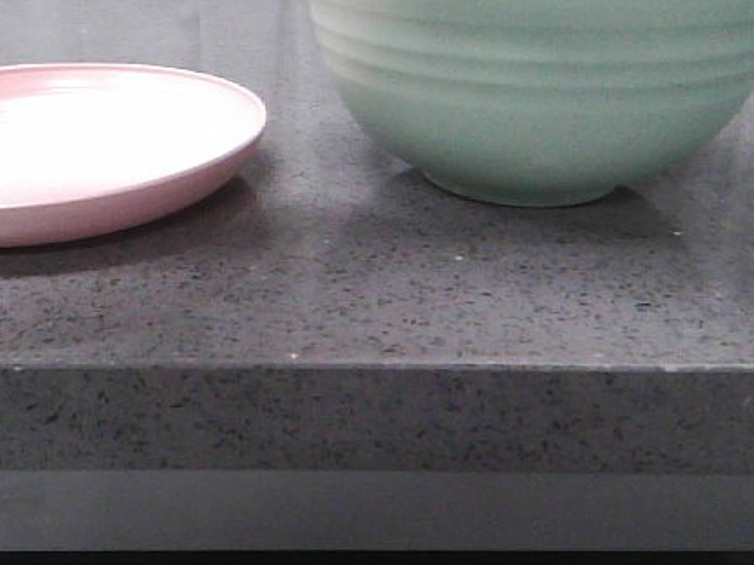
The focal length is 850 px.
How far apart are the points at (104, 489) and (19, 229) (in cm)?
9.3
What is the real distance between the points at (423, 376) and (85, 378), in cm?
9.9
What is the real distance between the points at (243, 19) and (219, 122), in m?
0.444
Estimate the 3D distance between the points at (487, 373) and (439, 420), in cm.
2.1
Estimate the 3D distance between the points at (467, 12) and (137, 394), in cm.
15.9
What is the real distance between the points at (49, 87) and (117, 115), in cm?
4.1
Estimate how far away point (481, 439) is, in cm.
26.0
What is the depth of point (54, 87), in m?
0.458
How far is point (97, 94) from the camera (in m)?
0.459
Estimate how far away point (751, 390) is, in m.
0.252
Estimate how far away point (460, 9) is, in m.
0.277
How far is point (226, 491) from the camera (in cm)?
29.2
